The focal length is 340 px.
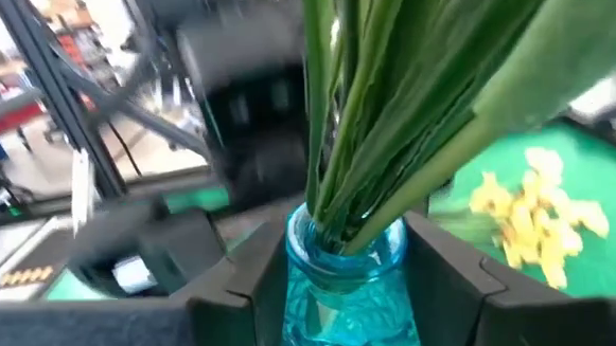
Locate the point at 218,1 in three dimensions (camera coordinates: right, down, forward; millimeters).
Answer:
(-44, -84, 166)

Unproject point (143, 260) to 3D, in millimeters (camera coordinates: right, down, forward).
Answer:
(-67, 36, 137)

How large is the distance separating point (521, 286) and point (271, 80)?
0.111 metres

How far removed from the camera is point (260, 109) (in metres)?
0.149

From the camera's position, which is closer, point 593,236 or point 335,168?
point 335,168

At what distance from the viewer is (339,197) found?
0.250 ft

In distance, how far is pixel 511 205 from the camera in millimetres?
337

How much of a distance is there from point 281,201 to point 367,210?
0.092 m

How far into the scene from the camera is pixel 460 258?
2.88 inches

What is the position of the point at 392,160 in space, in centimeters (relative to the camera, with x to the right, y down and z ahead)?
(1.7, -0.3, 7.0)

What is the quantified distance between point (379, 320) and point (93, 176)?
1.883 feet

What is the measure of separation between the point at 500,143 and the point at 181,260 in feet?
1.656

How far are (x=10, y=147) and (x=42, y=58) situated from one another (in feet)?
13.893

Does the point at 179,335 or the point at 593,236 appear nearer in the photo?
the point at 179,335

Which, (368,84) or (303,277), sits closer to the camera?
(368,84)

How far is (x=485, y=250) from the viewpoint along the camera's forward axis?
1.107 ft

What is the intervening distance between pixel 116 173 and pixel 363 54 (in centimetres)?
60.6

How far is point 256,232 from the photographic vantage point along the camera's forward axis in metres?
0.089

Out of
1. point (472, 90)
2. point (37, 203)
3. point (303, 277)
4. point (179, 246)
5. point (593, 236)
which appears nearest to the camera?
point (472, 90)

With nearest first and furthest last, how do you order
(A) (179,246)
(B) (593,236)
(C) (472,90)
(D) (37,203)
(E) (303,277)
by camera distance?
(C) (472,90), (E) (303,277), (A) (179,246), (B) (593,236), (D) (37,203)

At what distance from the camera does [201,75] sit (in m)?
0.129

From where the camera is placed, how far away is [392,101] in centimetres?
6.2

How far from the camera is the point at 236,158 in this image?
0.158 m
